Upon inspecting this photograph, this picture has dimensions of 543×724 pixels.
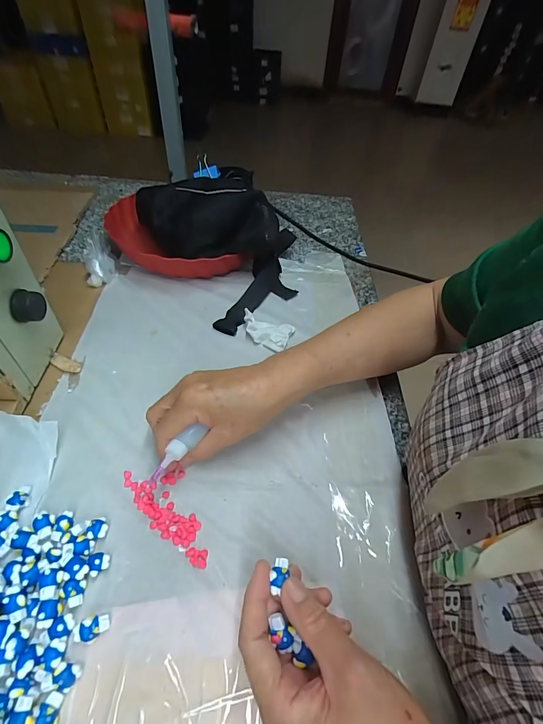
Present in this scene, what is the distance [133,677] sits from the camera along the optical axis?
0.762 feet

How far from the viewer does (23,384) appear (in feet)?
1.17

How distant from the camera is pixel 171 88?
605mm

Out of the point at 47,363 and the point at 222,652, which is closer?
the point at 222,652

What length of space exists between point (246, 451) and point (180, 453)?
0.07 m

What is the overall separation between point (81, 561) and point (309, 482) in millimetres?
193

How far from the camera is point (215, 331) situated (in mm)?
450

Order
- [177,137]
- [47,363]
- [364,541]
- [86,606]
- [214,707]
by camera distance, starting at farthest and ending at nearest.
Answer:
[177,137] > [47,363] > [364,541] > [86,606] > [214,707]

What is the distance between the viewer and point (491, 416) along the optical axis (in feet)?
0.72

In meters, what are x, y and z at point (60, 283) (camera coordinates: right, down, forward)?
(-0.297, -0.110, 0.493)

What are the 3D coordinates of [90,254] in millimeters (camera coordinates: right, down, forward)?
(-259, -154, 502)

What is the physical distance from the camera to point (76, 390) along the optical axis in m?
0.38

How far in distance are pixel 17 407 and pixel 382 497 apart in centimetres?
36.5

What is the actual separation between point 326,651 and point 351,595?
0.09 m

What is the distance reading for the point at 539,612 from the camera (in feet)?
0.51

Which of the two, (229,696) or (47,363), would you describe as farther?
(47,363)

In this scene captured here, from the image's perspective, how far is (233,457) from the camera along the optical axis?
0.34 meters

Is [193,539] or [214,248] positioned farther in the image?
[214,248]

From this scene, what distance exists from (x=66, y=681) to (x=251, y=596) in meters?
0.13

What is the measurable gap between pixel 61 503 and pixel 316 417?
24.7 centimetres

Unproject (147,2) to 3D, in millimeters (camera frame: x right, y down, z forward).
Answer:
(-189, -547, 533)

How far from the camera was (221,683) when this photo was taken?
23.0 centimetres

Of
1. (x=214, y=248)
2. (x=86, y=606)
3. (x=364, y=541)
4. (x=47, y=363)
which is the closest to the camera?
(x=86, y=606)
